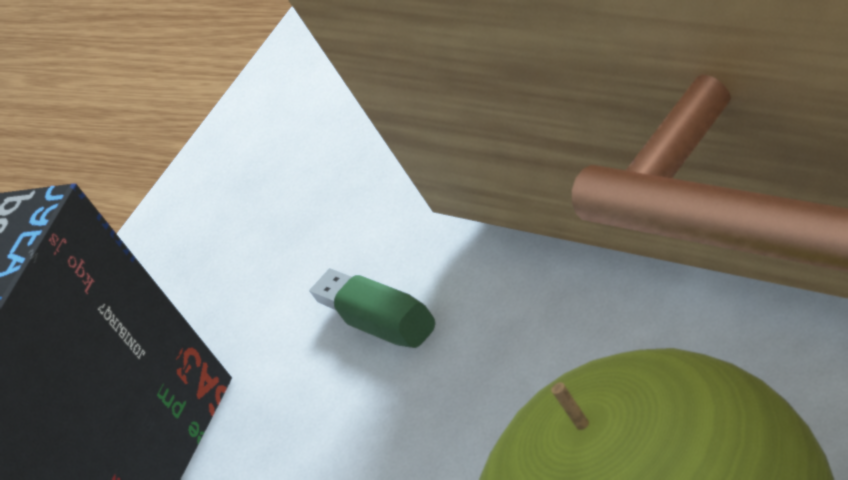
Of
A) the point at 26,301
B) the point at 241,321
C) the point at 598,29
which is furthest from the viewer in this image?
the point at 241,321

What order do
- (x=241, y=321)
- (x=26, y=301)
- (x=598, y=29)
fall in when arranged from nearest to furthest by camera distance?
(x=598, y=29) → (x=26, y=301) → (x=241, y=321)

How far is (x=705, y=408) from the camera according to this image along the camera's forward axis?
39.9cm

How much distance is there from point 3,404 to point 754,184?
0.175 metres

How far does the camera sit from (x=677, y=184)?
0.417m

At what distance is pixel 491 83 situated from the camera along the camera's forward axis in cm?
49.4

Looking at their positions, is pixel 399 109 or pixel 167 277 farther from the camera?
pixel 167 277

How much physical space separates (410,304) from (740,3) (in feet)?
0.505

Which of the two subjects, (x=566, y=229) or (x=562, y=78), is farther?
(x=566, y=229)

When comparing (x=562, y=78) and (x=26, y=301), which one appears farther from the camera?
(x=26, y=301)

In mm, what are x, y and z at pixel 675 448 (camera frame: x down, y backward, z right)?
(36, -393, 44)

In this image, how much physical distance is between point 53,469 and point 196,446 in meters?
0.050

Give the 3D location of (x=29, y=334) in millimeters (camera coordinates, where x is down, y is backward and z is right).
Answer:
(21, -516, -90)

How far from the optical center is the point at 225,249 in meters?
0.617

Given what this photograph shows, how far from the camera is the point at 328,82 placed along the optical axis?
0.652 metres

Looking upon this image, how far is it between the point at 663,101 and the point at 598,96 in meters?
0.019

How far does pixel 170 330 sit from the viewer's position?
1.822 feet

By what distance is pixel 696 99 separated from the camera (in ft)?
1.427

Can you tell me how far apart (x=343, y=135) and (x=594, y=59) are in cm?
17.8

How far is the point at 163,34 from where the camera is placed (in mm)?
2501

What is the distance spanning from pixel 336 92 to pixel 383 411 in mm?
138

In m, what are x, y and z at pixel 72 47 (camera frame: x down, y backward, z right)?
(-0.219, -2.585, -0.400)

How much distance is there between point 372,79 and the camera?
1.731 ft
